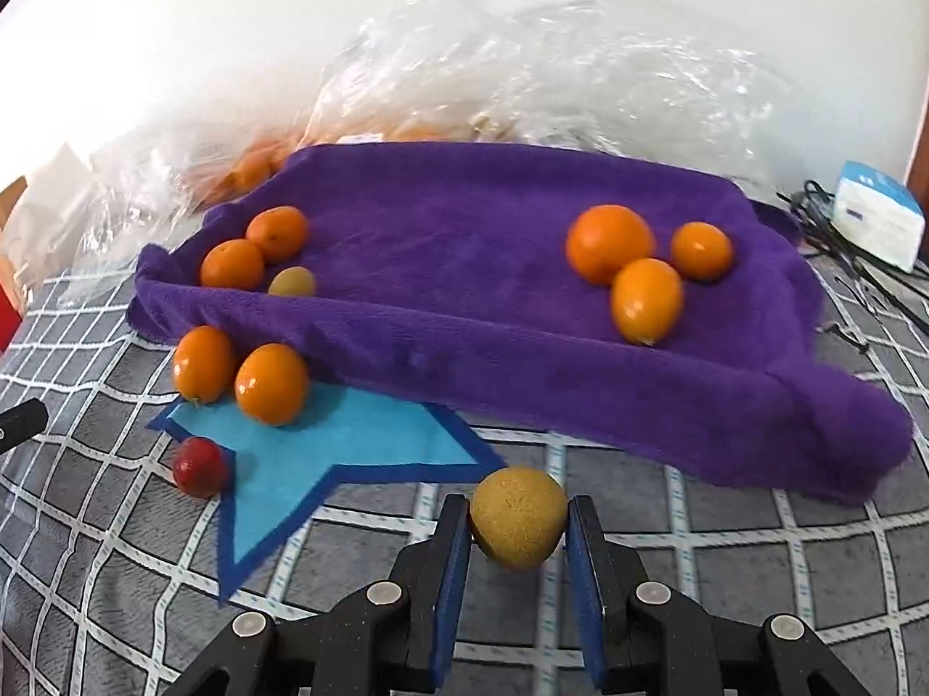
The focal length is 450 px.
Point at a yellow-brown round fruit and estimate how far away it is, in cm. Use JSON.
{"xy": [519, 516], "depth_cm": 10.6}
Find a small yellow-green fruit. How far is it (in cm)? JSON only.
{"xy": [292, 280], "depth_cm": 19.7}
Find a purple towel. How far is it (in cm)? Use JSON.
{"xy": [496, 308], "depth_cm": 20.8}
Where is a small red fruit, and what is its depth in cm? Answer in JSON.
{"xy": [199, 467], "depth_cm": 13.3}
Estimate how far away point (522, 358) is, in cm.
14.9
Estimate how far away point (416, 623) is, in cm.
7.2
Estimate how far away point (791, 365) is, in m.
0.134
